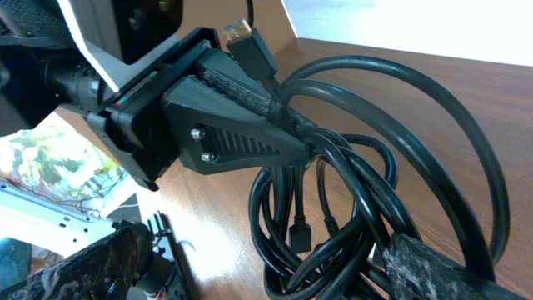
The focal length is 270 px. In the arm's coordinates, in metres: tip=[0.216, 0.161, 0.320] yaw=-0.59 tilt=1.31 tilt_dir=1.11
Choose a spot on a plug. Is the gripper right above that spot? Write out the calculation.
Plug: at (301, 229)
Going straight down, the gripper lands at: (304, 292)
Gap right in the image ≈ -0.005 m
Gap up in the image ≈ 0.047 m
Image right, in the arm's axes = (cos(yaw), sin(yaw)) = (cos(-0.59), sin(-0.59)) = (0.831, -0.556)
Image up, in the arm's axes = (-sin(yaw), cos(yaw)) = (0.556, 0.831)
Move = gap right × image right + gap up × image up = -0.005 × (0.831, -0.556) + 0.047 × (0.556, 0.831) = (0.022, 0.042) m
New position = tip + move = (0.216, 0.161) + (0.022, 0.042) = (0.238, 0.203) m
Length of the move = √(0.022² + 0.042²) = 0.047 m
Lined up (within 0.02 m)? 0.047 ≥ 0.02, so no
